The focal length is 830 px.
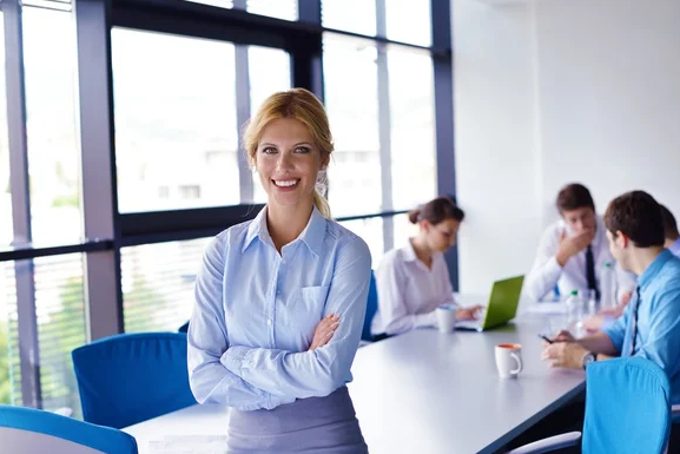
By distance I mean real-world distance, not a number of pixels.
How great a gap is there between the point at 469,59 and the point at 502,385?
4678 mm

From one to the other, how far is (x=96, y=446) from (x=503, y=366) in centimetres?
177

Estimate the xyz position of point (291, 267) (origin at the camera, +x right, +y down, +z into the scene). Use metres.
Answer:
(-0.12, 0.10, 2.04)

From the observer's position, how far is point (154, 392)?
2.92 metres

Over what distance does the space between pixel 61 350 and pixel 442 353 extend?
6.01ft

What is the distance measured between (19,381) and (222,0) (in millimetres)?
2329

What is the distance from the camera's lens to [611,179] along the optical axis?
659cm

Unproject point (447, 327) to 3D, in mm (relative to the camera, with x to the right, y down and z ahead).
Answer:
(507, 473, 3930)

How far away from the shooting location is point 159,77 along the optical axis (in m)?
4.52

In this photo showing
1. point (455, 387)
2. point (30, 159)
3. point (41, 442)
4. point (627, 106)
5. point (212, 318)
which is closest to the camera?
point (41, 442)

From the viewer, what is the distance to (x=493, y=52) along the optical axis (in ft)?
23.1

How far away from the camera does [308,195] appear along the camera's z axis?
211cm

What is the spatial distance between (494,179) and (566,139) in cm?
71

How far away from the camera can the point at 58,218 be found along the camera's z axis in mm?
3976

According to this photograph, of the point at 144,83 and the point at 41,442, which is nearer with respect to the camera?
the point at 41,442

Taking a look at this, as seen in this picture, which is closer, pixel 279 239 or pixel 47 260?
pixel 279 239

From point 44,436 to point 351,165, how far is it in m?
4.86

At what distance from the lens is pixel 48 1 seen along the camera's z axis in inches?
154

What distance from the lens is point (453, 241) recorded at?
4.44 metres

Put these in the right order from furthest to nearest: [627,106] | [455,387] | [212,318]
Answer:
[627,106]
[455,387]
[212,318]

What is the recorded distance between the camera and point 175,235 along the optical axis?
175 inches

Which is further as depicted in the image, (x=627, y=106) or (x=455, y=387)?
(x=627, y=106)

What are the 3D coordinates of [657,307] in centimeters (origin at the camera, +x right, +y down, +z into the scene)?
(113, 29, 296)
